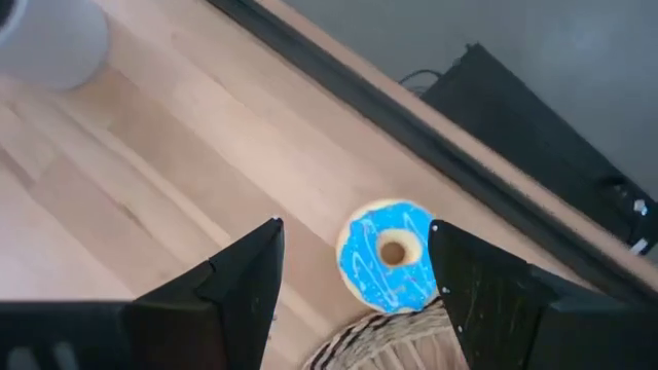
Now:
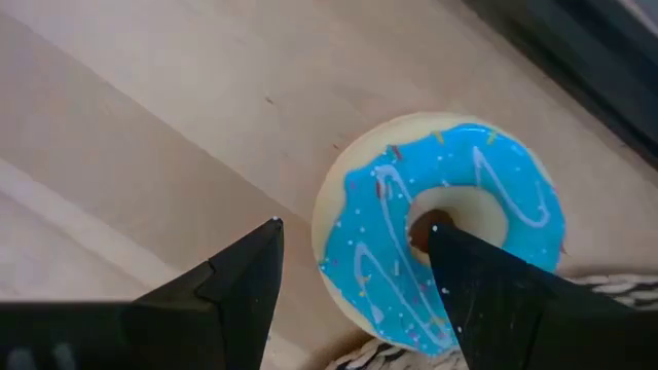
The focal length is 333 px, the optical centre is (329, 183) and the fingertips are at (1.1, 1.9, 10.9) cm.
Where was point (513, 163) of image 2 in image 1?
[425, 221]
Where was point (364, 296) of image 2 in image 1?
[356, 277]
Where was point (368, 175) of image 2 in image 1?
[359, 222]
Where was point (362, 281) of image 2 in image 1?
[356, 270]
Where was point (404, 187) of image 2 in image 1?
[374, 228]
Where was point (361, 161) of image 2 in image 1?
[357, 217]
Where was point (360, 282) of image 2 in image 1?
[355, 270]
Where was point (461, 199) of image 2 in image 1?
[400, 235]
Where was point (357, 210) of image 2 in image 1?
[354, 237]
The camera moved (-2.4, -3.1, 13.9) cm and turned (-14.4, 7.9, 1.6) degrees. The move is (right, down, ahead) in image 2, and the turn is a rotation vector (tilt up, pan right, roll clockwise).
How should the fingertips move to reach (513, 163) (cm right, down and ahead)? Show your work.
In image 1: (425, 221)
Lens distortion: small
Without the rotation = (425, 221) rotated by (14.4, -7.9, -1.6) degrees = (377, 135)
Disparity in x = 377 - 513 = -136 px
Pixels from centre = 377 - 329 = 48 px
Depth = (focal length × move right - pixels from centre × move ahead) / disparity = (333 × (-2.4) - 48 × 13.9) / (-136) = (-799.2 - 667.2) / (-136) = -1466.4 / (-136) = 10.8 cm
Right of the camera = (x - centre x) × depth / focal length = (513 - 329) × 10.8 / 333 = 6.0 cm
Down from the camera = (y - centre y) × depth / focal length = (163 - 183) × 10.8 / 333 = -0.6 cm
From the fingertips = (right, down, depth) - fingertips = (6.0, -0.6, 10.8) - (1.1, 1.9, 10.9) = (4.9, -2.5, -0.1) cm
Would the fingertips close on that exact spot? no
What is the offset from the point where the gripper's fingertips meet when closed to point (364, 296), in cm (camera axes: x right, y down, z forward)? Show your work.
In image 1: (356, 277)
Lens distortion: small
Without the rotation = (356, 277) rotated by (14.4, -7.9, -1.6) degrees = (311, 191)
Disparity in y = 191 - 296 = -105 px
Pixels from centre = 191 - 183 = 8 px
Depth = (focal length × move down - pixels from centre × move ahead) / disparity = (333 × (-3.1) - 8 × 13.9) / (-105) = (-1032.3 - 111.2) / (-105) = -1143.5 / (-105) = 10.9 cm
Right of the camera = (x - centre x) × depth / focal length = (364 - 329) × 10.9 / 333 = 1.1 cm
Down from the camera = (y - centre y) × depth / focal length = (296 - 183) × 10.9 / 333 = 3.7 cm
From the fingertips = (right, down, depth) - fingertips = (1.1, 3.7, 10.9) - (1.1, 1.9, 10.9) = (0.0, 1.8, 0.0) cm
Would the fingertips close on that exact spot? maybe
